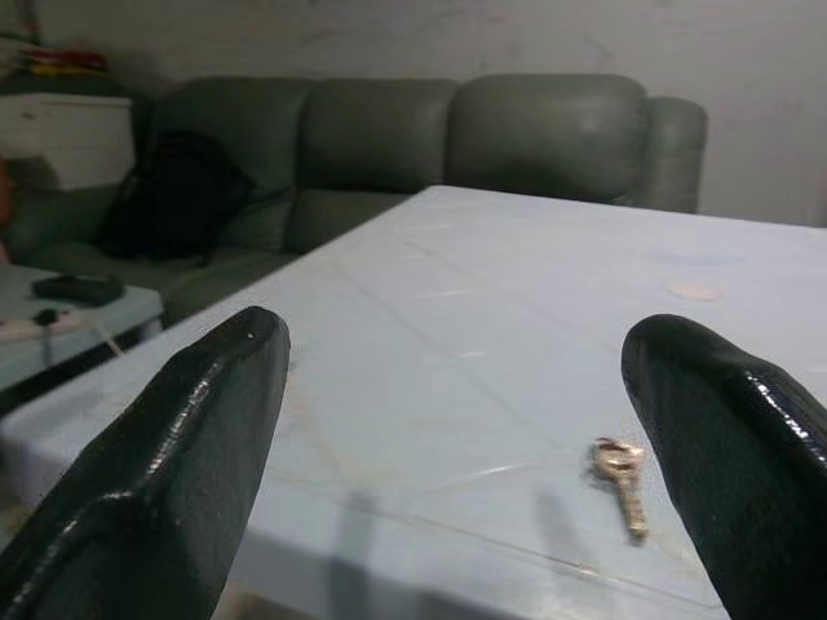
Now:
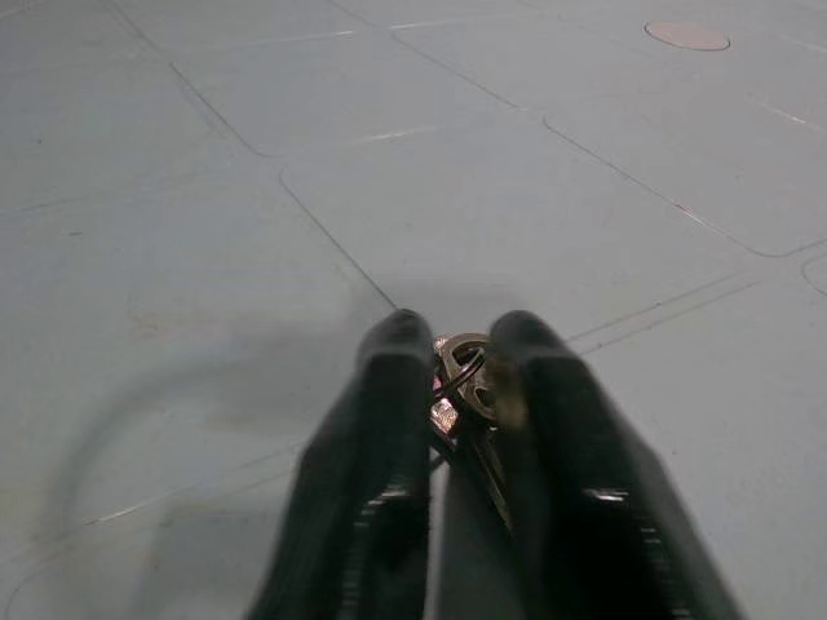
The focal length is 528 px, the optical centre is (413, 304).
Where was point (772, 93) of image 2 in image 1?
[747, 324]
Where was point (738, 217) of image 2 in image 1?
hidden
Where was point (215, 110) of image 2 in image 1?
[434, 329]
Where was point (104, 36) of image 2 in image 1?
[362, 290]
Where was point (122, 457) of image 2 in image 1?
[450, 456]
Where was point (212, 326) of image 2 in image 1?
[468, 417]
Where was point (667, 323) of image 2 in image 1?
hidden
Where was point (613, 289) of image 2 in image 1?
hidden
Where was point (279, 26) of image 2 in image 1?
[450, 284]
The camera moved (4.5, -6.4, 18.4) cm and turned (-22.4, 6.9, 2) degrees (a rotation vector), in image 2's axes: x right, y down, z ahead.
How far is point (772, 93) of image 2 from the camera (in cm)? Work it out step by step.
Match in image 1: (747, 324)
Lens distortion: small
Without the rotation = (747, 324) rotated by (22.4, -6.9, -2) degrees = (679, 104)
Disparity in x = 679 - 772 = -93 px
Pixels from centre = 679 - 413 = 266 px
Depth = (focal length × move right - pixels from centre × move ahead) / disparity = (528 × 4.5 - 266 × 18.4) / (-93) = (2376 - 4894.4) / (-93) = -2518.4 / (-93) = 27.1 cm
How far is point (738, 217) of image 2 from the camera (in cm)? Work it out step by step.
Match in image 1: hidden, so can't triangulate
Depth by eye ≈ 18.6 cm
